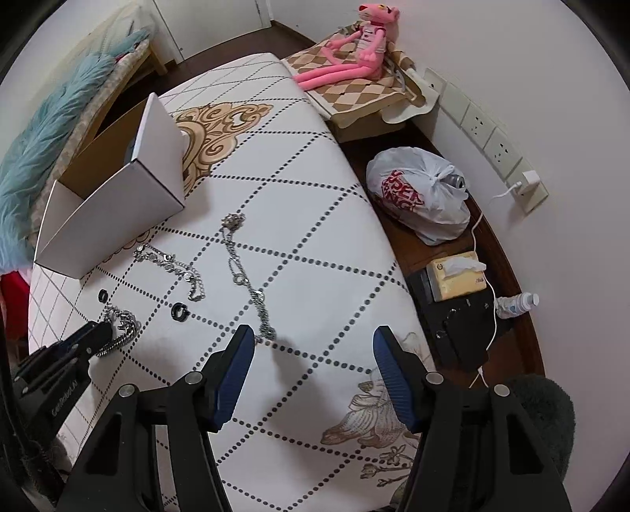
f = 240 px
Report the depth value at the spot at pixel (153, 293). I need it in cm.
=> 16.2
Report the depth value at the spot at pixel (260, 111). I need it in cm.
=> 21.1
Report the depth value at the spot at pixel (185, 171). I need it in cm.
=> 19.7
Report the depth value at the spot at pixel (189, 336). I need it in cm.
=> 14.8
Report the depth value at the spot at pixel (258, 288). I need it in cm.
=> 15.2
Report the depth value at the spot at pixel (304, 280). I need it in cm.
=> 15.0
